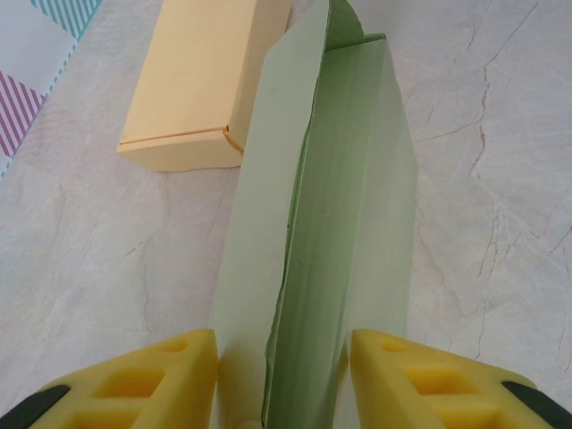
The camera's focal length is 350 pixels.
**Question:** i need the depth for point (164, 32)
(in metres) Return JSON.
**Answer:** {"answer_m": 0.277}

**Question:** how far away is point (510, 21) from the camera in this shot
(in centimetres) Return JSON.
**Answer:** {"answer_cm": 20.3}

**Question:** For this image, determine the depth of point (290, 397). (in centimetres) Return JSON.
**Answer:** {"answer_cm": 8.3}

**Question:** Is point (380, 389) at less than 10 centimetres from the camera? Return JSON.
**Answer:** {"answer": true}

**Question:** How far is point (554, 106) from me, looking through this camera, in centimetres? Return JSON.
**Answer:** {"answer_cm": 17.8}

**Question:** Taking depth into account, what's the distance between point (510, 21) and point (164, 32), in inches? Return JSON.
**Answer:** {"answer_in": 9.5}

